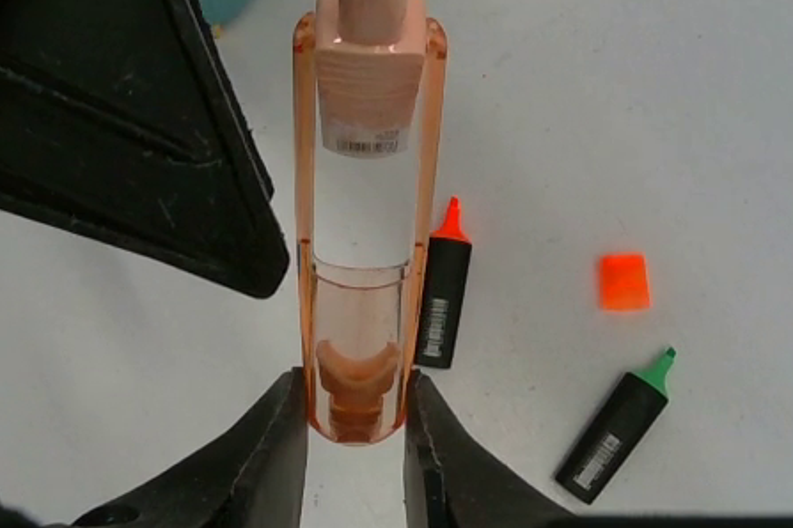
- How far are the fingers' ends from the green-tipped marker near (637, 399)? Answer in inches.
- about 10.8in
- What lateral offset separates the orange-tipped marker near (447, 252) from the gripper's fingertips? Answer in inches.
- right 1.5in
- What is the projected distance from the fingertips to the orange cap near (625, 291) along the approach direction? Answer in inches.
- about 7.0in
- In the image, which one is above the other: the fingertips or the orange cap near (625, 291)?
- the orange cap near (625, 291)
